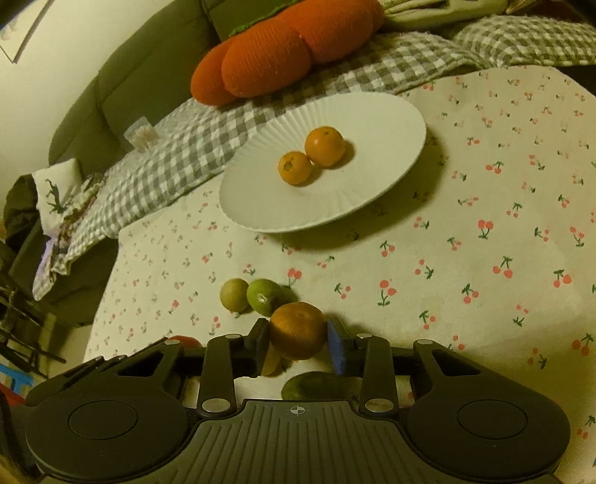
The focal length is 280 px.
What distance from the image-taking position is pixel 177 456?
0.039m

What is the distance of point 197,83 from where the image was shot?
1.163 feet

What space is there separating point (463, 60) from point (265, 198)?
301 millimetres

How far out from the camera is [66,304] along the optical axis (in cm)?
87.1

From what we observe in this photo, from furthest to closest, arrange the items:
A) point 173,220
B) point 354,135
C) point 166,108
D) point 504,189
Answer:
1. point 166,108
2. point 173,220
3. point 354,135
4. point 504,189

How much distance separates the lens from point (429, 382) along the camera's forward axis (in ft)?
0.214

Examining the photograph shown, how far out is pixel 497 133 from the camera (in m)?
0.199

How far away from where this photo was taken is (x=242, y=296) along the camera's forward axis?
21.5cm

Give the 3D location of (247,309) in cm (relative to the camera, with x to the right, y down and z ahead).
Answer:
(-4.2, 4.3, 22.4)

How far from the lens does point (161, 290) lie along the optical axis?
1.012ft

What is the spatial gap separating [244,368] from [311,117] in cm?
29.6

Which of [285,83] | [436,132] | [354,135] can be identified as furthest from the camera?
[285,83]

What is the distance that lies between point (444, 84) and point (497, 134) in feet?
0.336

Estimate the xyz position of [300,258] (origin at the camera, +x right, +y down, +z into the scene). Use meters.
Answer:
(0.001, 0.001, 0.227)

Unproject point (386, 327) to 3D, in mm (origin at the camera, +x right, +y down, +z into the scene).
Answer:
(54, 43, 163)

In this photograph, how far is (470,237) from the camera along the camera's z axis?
164 millimetres

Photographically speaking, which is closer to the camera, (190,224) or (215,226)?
(215,226)

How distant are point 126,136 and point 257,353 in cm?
68.0

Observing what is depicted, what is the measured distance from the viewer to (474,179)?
0.612 ft

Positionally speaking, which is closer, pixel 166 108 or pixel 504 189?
pixel 504 189

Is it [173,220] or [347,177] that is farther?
[173,220]

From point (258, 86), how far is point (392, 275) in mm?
301

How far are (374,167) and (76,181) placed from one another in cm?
127.2
